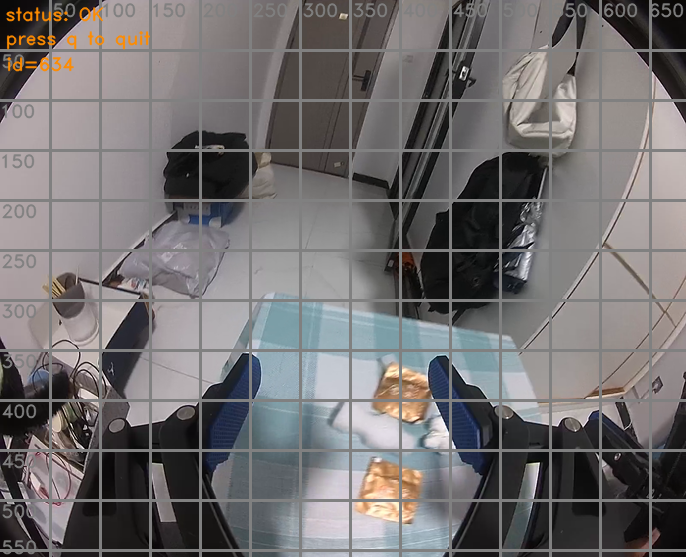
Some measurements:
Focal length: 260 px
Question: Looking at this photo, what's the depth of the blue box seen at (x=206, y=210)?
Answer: I'd say 113.7cm.

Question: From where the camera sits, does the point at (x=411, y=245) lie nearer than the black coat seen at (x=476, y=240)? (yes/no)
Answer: No.

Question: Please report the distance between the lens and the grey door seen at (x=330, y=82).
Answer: 175.7cm from the camera.

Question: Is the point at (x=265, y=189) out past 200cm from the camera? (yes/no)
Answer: No.

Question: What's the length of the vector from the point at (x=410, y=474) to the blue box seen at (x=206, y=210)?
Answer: 132.0cm or so.

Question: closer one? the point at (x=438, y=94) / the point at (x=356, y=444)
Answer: The point at (x=356, y=444).

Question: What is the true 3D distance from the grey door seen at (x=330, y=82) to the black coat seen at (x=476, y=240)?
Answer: Straight line: 214.2cm.

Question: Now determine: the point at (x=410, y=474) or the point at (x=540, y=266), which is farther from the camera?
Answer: The point at (x=540, y=266), I'd say.

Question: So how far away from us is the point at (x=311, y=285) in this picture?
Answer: Depth: 106.4cm.

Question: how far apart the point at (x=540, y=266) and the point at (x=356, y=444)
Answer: I'd say 52.3cm.

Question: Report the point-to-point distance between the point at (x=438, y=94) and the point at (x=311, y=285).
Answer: Best guess: 162.1cm.

